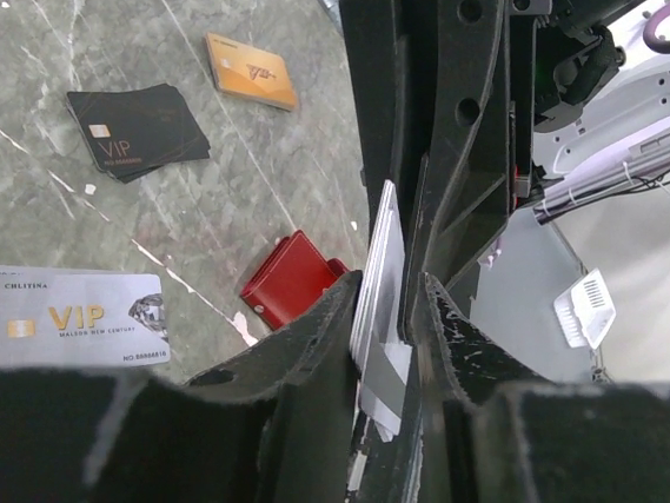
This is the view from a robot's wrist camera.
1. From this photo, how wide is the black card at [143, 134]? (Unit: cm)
About 5.7 centimetres across.
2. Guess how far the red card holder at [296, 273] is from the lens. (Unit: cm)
Around 39.3 centimetres.
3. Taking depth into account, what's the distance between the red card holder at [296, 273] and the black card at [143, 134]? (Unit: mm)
Around 145 millimetres.
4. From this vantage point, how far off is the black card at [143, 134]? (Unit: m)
Somewhere near 0.342 metres.
